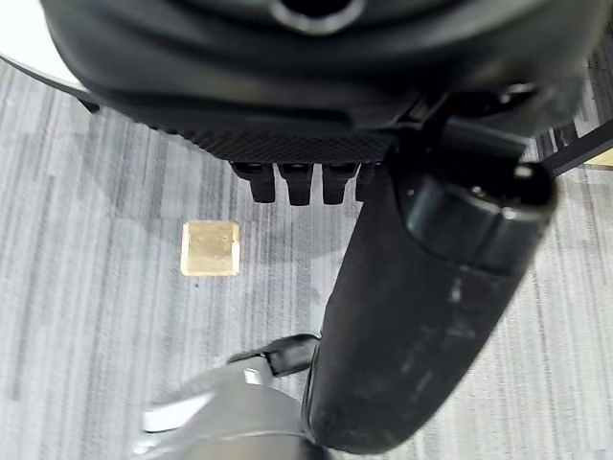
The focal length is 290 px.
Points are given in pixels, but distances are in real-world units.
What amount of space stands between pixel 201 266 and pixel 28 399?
15.68 inches

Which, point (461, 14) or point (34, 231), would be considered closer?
point (461, 14)

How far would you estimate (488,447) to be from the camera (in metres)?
0.600

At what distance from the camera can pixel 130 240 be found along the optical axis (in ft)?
2.044

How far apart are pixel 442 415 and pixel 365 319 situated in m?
0.680

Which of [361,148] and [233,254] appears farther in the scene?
[233,254]

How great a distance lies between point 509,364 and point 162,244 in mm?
793

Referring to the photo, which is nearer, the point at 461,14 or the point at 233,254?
the point at 461,14

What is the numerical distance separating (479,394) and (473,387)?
0.057 feet

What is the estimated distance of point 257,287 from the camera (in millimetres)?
625

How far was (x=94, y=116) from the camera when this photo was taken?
674 mm

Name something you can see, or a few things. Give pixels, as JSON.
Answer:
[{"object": "small gold square", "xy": [210, 247]}]

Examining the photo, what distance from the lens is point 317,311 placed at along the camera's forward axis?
0.626 metres

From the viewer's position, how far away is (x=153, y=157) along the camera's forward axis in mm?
666

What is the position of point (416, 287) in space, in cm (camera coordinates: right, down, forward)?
(1.8, 0.9, 5.6)

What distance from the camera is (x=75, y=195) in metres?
0.631

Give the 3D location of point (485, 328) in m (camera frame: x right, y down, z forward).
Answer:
(0.032, 0.017, 0.058)

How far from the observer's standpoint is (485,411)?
2.014ft
